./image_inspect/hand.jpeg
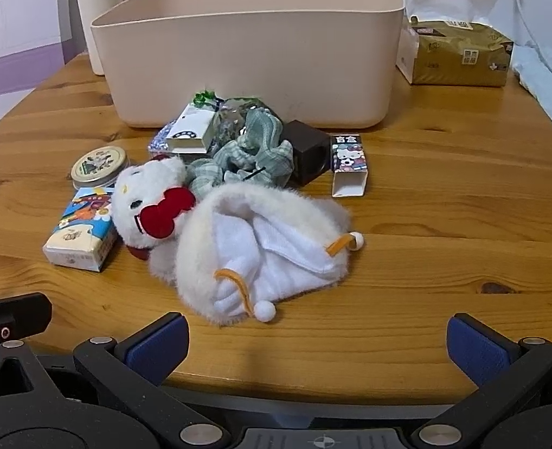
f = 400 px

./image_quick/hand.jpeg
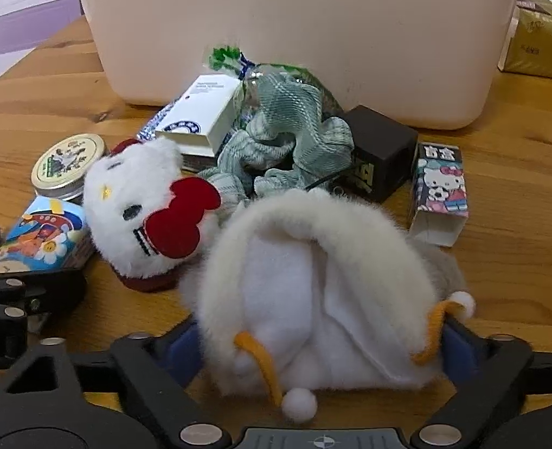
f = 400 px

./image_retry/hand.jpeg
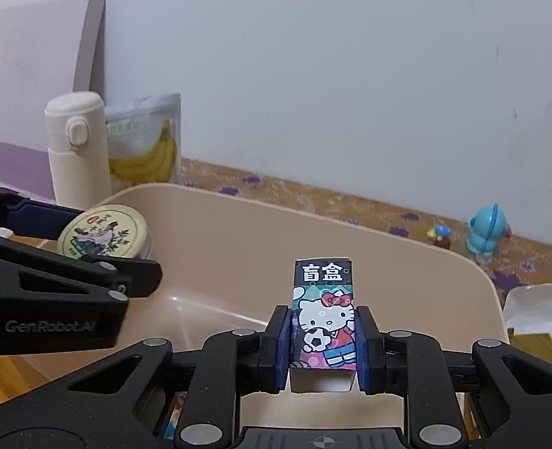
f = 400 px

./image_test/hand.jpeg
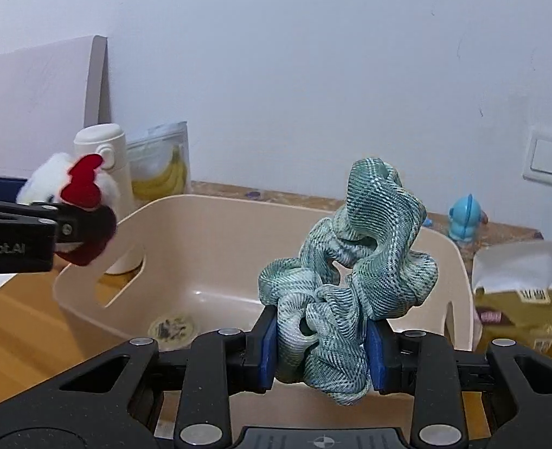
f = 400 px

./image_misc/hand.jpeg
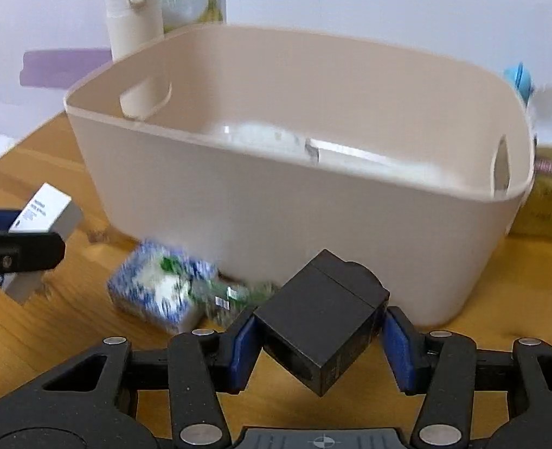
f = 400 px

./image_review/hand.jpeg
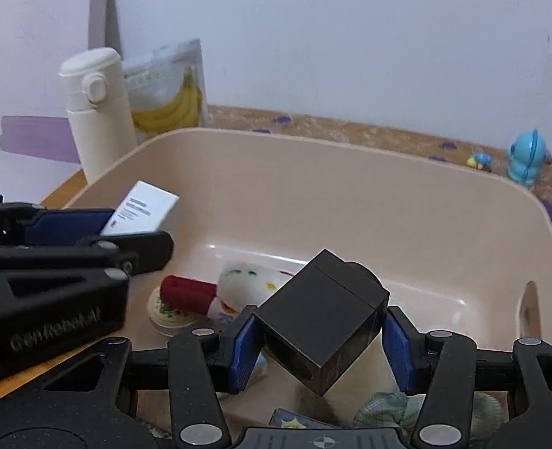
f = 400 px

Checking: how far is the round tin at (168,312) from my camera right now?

11.4 inches.

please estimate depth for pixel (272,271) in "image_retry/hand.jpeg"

13.0 inches.

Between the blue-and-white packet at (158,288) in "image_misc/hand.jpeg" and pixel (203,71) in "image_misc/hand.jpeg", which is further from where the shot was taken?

Pixel (203,71) in "image_misc/hand.jpeg".

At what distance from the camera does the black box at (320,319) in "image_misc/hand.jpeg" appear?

4.8 inches.

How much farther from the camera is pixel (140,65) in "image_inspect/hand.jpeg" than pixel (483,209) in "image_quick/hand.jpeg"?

5.1 inches.

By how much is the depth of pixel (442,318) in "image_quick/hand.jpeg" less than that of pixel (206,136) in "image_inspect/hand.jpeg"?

7.5 inches.

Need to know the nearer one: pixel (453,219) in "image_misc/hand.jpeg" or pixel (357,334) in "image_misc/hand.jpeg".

Pixel (357,334) in "image_misc/hand.jpeg".

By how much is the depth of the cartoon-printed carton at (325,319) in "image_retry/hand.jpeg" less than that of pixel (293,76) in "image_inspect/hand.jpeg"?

7.5 inches.

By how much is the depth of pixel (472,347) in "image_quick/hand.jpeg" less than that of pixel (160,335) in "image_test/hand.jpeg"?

10.3 inches.

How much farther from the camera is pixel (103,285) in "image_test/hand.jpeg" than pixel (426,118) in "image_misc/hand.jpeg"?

5.4 inches.

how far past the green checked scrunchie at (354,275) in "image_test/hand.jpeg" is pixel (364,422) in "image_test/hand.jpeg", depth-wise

3.0 inches.

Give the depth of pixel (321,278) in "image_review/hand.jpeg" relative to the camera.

5.3 inches.

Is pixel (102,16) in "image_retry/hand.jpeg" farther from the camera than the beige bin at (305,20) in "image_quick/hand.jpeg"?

Yep.

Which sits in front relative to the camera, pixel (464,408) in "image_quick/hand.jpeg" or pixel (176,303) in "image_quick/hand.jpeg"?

Pixel (464,408) in "image_quick/hand.jpeg".

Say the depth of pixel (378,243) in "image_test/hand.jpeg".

4.7 inches.

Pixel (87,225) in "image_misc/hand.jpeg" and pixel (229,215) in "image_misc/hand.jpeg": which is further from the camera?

Pixel (87,225) in "image_misc/hand.jpeg".

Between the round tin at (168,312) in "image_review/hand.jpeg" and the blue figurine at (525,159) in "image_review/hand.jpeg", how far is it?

16.7 inches.

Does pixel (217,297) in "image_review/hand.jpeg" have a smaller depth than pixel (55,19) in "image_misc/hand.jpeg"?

Yep.

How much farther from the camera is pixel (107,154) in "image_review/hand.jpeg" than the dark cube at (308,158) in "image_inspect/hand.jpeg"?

2.7 inches.

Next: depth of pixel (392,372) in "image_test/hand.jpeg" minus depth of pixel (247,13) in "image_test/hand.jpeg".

-19.7 inches.

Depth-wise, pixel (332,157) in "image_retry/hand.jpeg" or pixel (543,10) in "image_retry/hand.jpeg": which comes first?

Pixel (543,10) in "image_retry/hand.jpeg".

